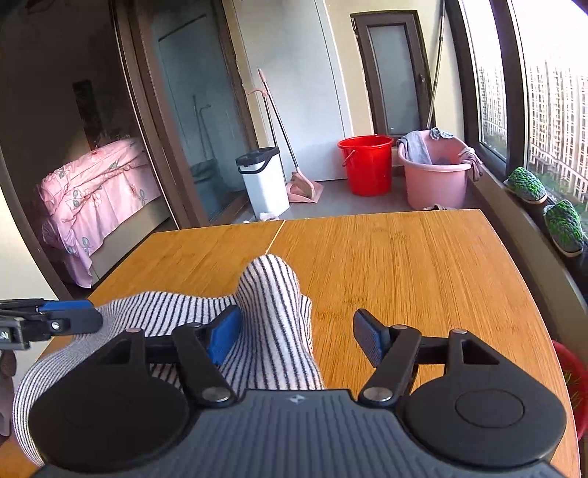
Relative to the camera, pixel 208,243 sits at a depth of 1.2 feet.
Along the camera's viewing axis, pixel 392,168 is 5.3 feet out.
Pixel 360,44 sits 4.4 feet from the camera.
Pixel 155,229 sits 5.7 feet from the camera.
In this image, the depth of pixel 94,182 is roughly 3.8 feet.
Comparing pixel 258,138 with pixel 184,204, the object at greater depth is pixel 258,138.
